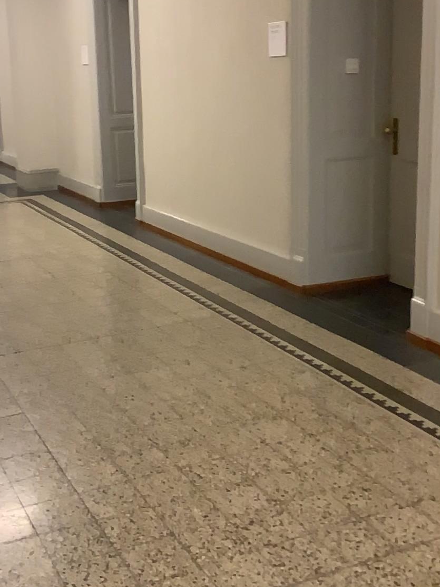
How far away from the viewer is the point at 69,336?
4664 mm

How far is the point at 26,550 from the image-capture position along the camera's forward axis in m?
2.70

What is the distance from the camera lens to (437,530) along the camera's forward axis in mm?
2815

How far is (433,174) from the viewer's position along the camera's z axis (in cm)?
423

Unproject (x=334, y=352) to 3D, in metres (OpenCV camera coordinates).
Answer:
(0.59, 0.30, 4.39)

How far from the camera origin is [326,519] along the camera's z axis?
2.89 meters

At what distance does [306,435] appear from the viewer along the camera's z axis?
3492mm

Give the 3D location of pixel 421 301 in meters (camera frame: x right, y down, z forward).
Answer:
(1.05, 0.04, 4.47)

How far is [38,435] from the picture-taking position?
11.5 feet

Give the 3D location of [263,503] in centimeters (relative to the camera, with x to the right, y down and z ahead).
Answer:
(15, 72, 299)

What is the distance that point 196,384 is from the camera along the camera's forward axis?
401cm

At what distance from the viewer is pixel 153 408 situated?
375 cm
